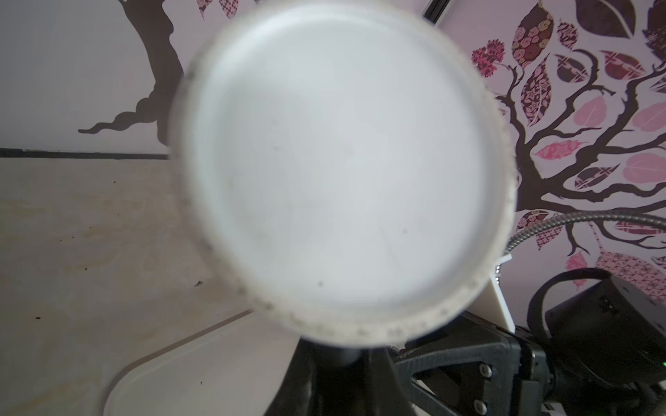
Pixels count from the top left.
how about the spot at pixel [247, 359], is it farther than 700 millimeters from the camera no
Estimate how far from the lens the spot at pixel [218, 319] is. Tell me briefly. Somewhere near 364 millimeters.
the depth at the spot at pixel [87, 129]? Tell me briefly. 440 millimeters or so.
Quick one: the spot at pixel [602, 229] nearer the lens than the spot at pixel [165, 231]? no
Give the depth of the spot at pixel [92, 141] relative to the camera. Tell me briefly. The spot at pixel [92, 141] sits about 452 millimeters away.
